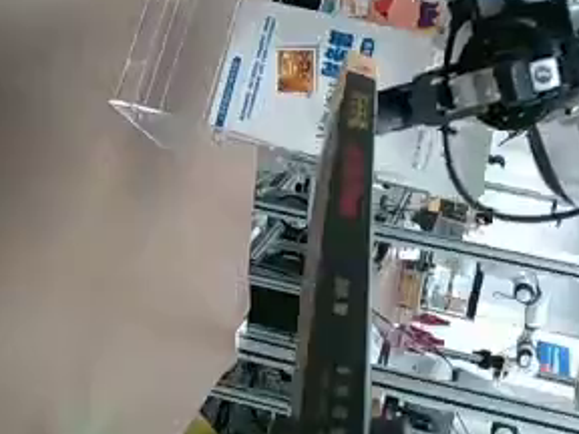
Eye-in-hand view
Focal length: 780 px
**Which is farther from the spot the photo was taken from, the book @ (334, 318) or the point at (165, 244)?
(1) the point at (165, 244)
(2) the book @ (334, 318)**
(1)

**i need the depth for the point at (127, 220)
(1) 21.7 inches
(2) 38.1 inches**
(2)

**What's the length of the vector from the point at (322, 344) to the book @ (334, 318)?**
0.3 inches

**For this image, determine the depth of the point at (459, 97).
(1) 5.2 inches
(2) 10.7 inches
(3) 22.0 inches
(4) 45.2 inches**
(3)

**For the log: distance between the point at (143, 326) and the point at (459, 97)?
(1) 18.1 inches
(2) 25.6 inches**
(2)

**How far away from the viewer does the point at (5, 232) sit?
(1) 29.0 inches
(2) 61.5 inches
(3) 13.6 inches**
(1)

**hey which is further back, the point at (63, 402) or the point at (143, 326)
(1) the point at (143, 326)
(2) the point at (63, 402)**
(1)

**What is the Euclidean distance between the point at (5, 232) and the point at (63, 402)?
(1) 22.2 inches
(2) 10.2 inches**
(2)

